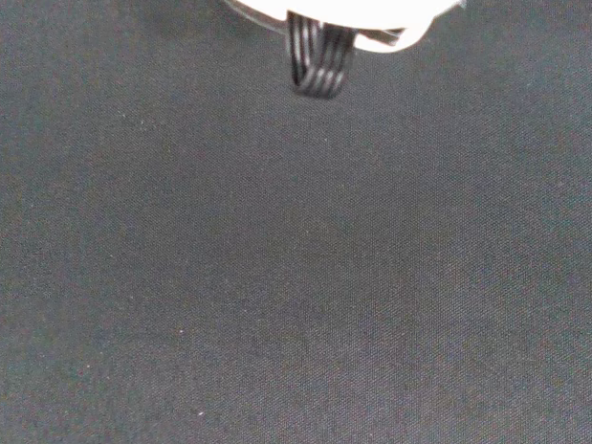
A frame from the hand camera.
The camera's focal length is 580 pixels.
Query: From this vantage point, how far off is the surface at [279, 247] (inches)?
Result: 8.1 inches
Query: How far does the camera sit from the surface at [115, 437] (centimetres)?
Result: 20.1 centimetres
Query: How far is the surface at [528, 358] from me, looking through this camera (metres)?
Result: 0.192 metres
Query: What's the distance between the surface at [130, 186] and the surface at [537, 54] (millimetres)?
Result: 151 millimetres
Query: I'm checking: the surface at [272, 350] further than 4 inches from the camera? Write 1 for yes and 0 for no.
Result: 1
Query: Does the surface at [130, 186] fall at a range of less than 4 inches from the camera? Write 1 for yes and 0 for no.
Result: 0
